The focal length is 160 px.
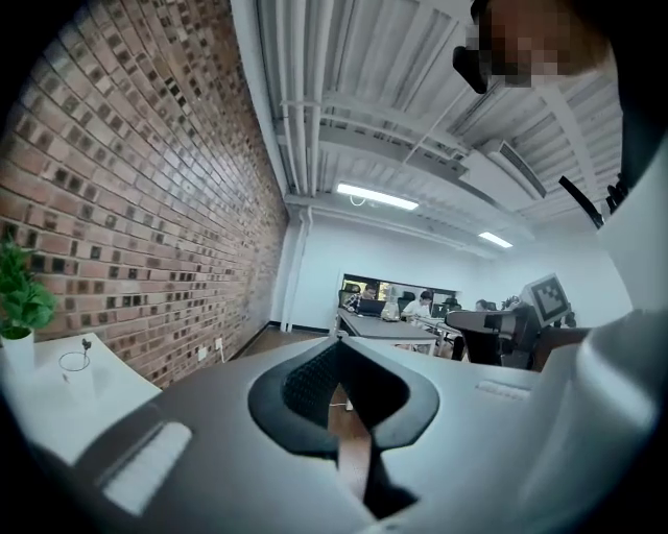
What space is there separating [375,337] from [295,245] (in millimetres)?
2345

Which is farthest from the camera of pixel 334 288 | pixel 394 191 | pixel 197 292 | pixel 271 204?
pixel 334 288

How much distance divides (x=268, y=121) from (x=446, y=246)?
459.1 centimetres

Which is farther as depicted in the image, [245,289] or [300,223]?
[300,223]

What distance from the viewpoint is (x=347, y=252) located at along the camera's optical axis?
3.34 meters

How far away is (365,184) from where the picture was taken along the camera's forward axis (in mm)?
2702

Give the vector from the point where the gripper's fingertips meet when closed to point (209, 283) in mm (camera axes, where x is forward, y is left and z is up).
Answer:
(874, 958, -119)

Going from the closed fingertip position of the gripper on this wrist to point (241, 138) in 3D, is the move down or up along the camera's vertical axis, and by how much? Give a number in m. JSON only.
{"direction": "up", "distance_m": 1.005}

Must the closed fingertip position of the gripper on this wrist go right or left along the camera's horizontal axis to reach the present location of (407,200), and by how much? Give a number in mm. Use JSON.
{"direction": "right", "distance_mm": 977}

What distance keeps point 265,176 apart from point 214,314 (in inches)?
60.07

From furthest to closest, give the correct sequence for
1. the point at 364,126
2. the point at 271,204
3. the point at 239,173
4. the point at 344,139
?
the point at 271,204 > the point at 344,139 > the point at 364,126 > the point at 239,173

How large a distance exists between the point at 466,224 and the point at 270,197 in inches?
168.36

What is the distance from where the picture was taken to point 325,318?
3109 mm

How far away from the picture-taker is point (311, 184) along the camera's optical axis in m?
2.26

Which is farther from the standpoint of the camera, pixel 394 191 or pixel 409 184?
pixel 394 191

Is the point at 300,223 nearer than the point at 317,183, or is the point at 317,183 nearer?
the point at 317,183

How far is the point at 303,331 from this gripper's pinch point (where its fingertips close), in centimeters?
330.4

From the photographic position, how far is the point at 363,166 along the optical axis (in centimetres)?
225.4

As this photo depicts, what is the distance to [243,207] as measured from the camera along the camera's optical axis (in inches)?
51.48

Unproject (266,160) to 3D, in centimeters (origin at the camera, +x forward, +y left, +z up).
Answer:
(150.2, 77.9, 112.2)

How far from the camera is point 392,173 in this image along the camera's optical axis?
2.23 metres

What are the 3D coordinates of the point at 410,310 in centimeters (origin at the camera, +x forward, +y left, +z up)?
(263.9, -135.1, -91.4)

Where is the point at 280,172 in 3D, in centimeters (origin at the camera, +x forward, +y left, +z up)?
(201.7, 80.5, 125.9)

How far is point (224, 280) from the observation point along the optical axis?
3.941 feet

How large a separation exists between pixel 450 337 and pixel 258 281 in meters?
4.03

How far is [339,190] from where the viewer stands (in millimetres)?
2034

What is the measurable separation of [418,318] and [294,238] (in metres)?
2.79
